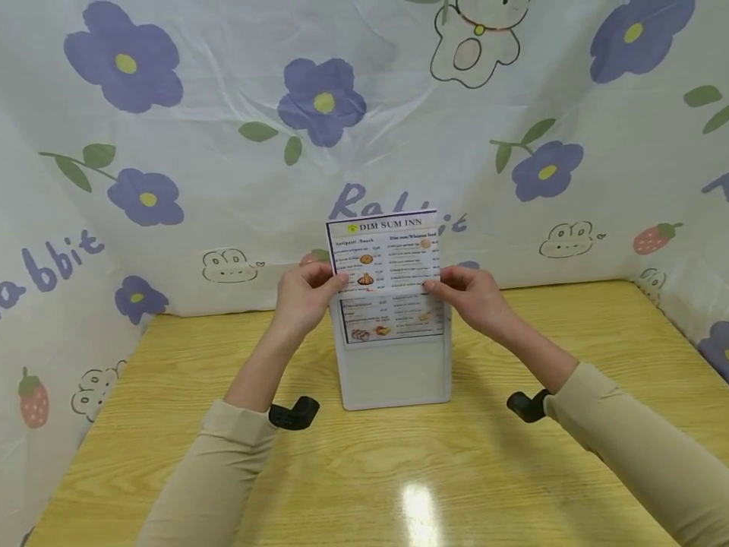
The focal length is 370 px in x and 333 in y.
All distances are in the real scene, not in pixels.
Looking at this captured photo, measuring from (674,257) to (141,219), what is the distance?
919 millimetres

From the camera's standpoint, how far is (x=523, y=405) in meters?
0.416

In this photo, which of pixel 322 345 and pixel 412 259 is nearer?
pixel 412 259

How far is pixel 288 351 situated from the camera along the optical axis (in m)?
0.406

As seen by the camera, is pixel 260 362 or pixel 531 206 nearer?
pixel 260 362

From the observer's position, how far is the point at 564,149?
0.553m

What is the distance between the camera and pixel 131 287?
0.698 meters

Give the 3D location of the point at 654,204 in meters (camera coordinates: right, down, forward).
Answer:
(0.493, -0.130, 0.621)

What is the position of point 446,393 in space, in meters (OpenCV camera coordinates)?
(0.126, 0.203, 0.566)

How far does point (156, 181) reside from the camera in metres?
0.545

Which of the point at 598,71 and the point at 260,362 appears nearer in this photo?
the point at 260,362

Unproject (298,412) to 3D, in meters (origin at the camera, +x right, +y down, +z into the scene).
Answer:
(-0.072, 0.168, 0.407)

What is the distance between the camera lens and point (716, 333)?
23.20 inches

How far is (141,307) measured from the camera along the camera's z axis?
0.740 metres

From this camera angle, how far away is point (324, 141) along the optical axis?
0.524 m

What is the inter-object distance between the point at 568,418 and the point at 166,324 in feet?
2.335

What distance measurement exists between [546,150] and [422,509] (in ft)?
1.884

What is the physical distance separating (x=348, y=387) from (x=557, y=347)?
297mm

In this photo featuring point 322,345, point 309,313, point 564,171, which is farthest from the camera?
point 322,345

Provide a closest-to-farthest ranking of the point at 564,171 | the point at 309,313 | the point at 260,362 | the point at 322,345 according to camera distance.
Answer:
the point at 260,362 < the point at 309,313 < the point at 564,171 < the point at 322,345

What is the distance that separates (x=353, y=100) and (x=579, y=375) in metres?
0.446

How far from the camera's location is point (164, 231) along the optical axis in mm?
611

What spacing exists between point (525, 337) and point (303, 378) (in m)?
0.376
